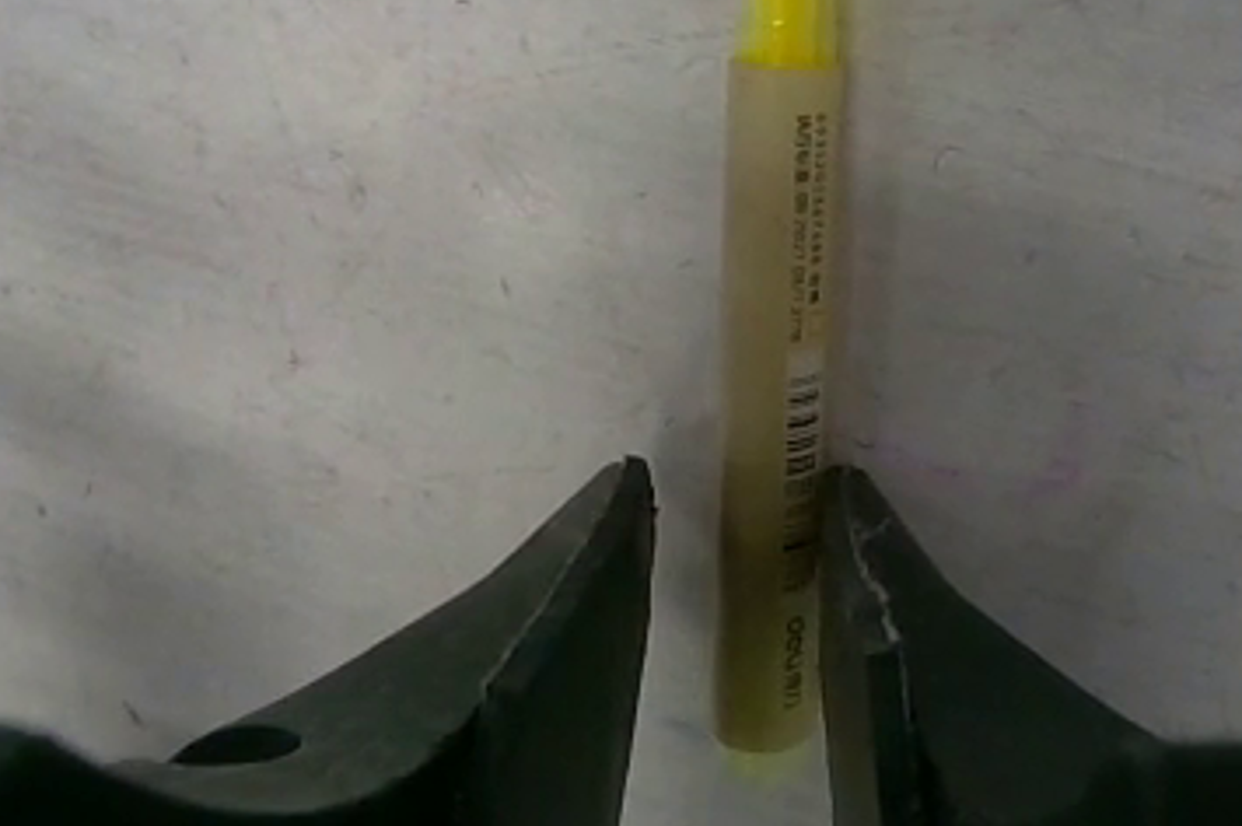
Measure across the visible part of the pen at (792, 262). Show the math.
True span ≈ 1.1 cm
Endpoints: (726, 261), (838, 264)
Span in pixels = √((838 - 726)² + (264 - 261)²) = 112 px
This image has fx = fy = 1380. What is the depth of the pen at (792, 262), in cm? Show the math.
Depth = focal length × true span / span in pixels = 1380 × 1.1 / 112 = 13.6 cm
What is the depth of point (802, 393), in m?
0.141
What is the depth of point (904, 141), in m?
0.135
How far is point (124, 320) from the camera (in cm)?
18.2
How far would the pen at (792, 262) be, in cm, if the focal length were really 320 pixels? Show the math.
Depth = focal length × true span / span in pixels = 320 × 1.1 / 112 = 3.1 cm
